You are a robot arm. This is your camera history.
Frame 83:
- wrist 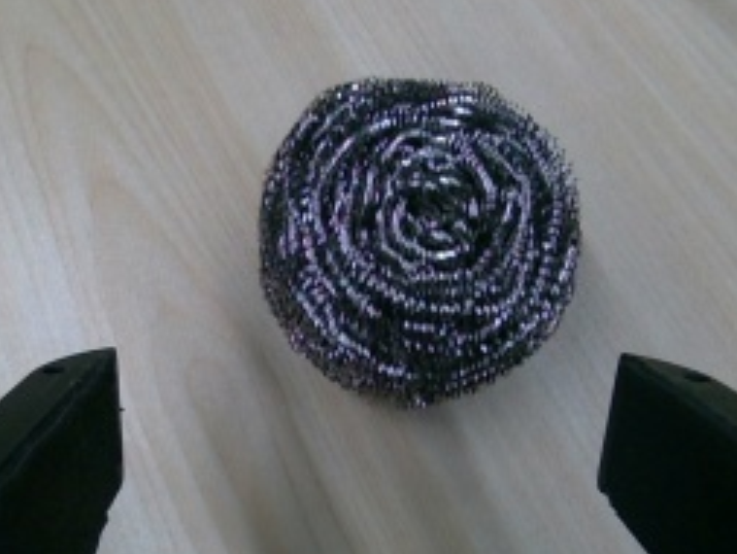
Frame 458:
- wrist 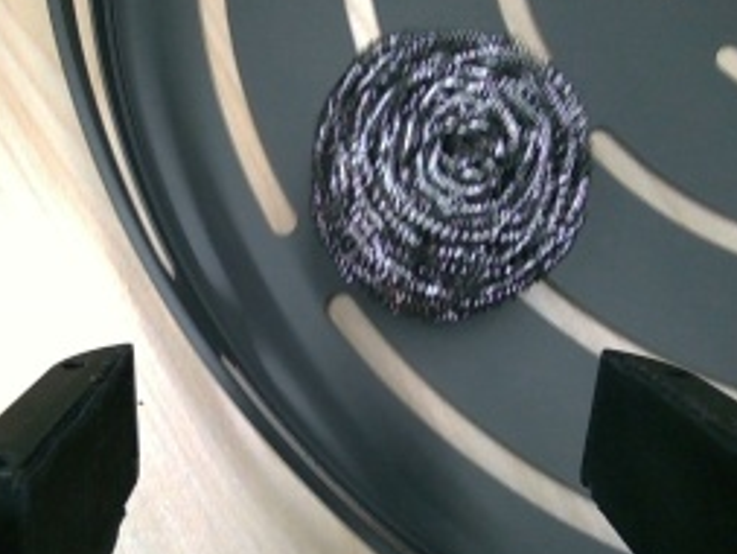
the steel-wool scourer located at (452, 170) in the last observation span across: 58 mm
